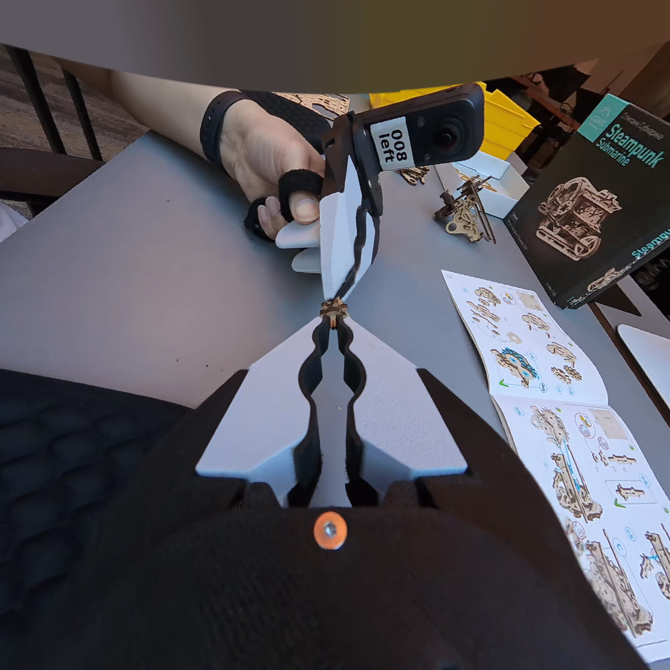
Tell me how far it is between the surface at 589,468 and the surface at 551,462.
37 millimeters.
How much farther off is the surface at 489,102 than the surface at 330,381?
289 millimeters.
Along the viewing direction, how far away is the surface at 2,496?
105 millimeters.
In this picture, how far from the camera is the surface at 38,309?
165 millimeters.
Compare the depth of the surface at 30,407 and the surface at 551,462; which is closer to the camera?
The surface at 30,407.
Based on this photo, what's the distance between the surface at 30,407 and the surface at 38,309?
76 millimeters.
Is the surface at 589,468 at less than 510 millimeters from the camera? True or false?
True.
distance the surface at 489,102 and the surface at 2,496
715 millimeters.
